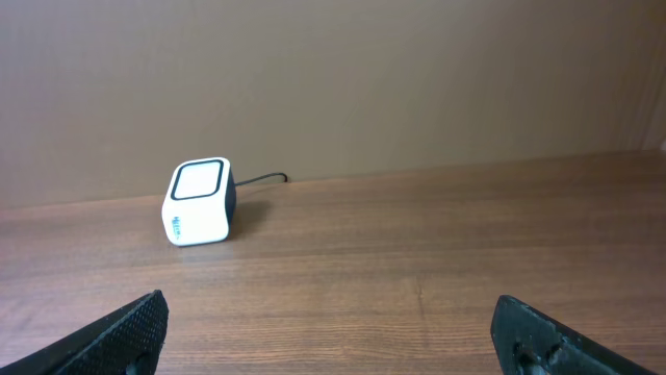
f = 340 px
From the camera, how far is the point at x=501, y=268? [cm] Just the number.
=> 37.5
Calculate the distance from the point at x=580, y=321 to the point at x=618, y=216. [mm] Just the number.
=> 222
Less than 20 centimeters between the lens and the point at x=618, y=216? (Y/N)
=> N
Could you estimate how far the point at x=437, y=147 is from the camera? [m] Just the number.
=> 0.617
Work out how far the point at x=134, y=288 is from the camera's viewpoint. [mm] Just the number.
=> 415
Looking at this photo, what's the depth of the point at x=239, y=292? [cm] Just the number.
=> 38.7
